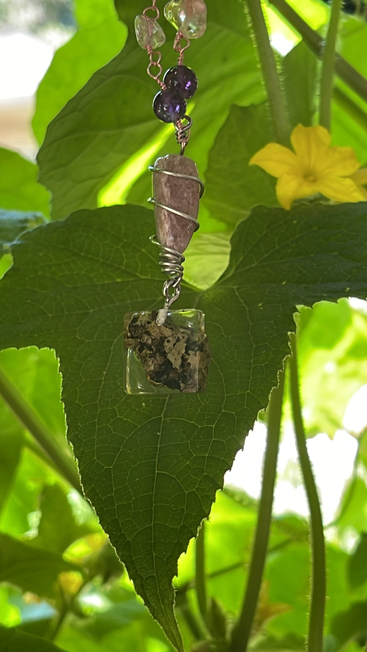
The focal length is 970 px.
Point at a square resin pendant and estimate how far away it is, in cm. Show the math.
Position in the image: (166, 352)
Opposite edges: (125, 383), (204, 322)
Span in the image = √((204 - 125)² + (383 - 322)²) = 100 px
Physical span ≈ 2.4 cm
Distance = focal length · physical span / span in the image = 970 · 2.4 / 100 = 23.3 cm
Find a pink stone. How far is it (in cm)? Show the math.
Position in the image: (175, 199)
Opposite edges: (175, 154), (176, 250)
Span in the image = √((176 - 175)² + (250 - 154)²) = 96 px
Physical span ≈ 2.4 cm
Distance = focal length · physical span / span in the image = 970 · 2.4 / 96 = 24.2 cm
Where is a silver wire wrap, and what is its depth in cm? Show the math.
Position in the image: (168, 254)
Opposite edges: (167, 309), (176, 172)
Span in the image = √((176 - 167)² + (309 - 172)²) = 137 px
Physical span ≈ 3.4 cm
Distance = focal length · physical span / span in the image = 970 · 3.4 / 137 = 24.1 cm
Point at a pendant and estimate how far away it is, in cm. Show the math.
Position in the image: (167, 329)
Opposite edges: (163, 393), (179, 154)
Span in the image = √((179 - 163)² + (393 - 154)²) = 240 px
Physical span ≈ 5.7 cm
Distance = focal length · physical span / span in the image = 970 · 5.7 / 240 = 23.0 cm
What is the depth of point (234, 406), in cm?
21.0
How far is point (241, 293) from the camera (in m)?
0.238
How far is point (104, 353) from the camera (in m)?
0.234
